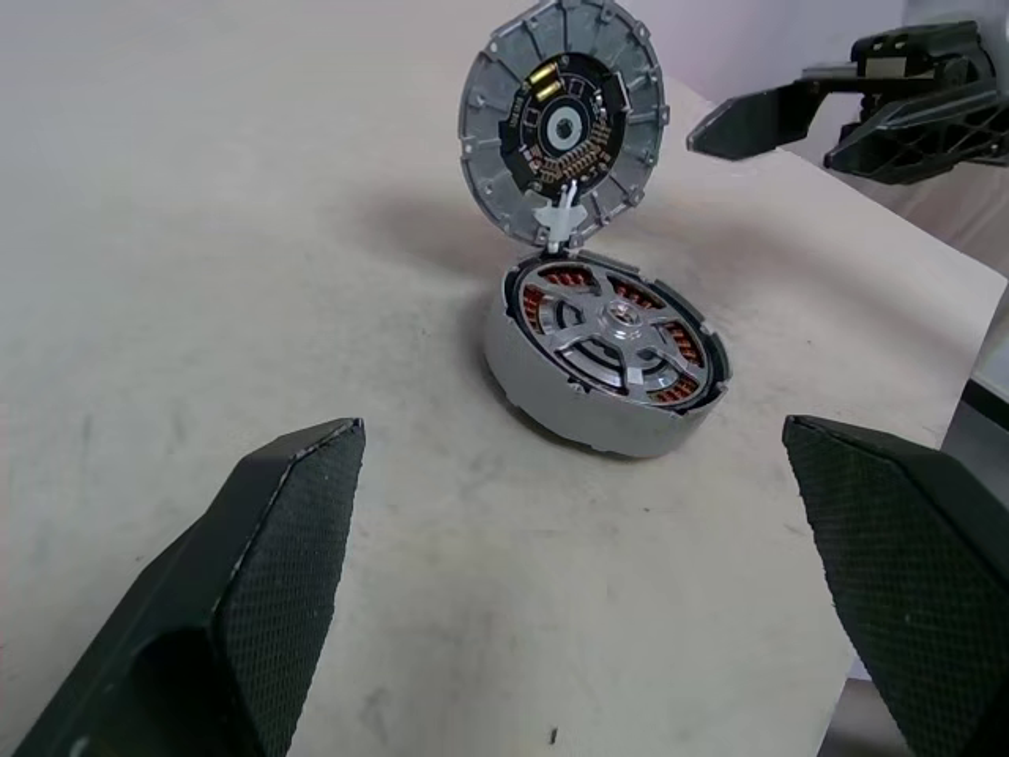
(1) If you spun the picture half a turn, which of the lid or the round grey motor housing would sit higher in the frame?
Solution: the round grey motor housing
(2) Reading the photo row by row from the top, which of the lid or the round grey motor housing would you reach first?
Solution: the lid
